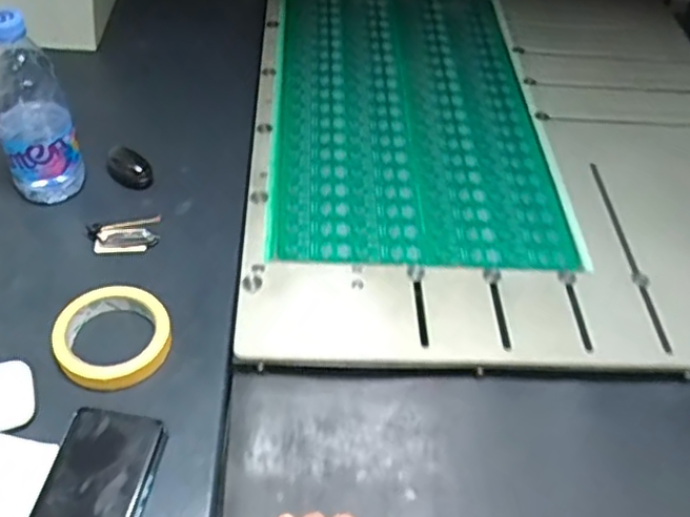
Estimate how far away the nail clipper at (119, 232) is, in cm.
70.0
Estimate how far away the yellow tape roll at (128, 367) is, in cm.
60.6
